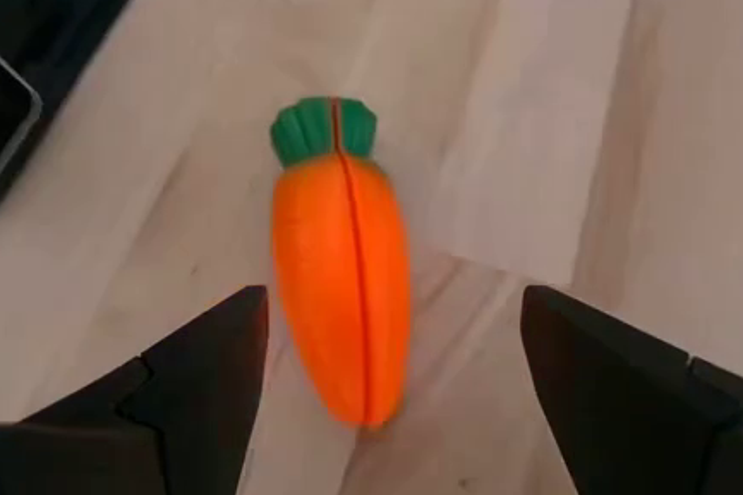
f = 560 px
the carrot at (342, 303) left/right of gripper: left
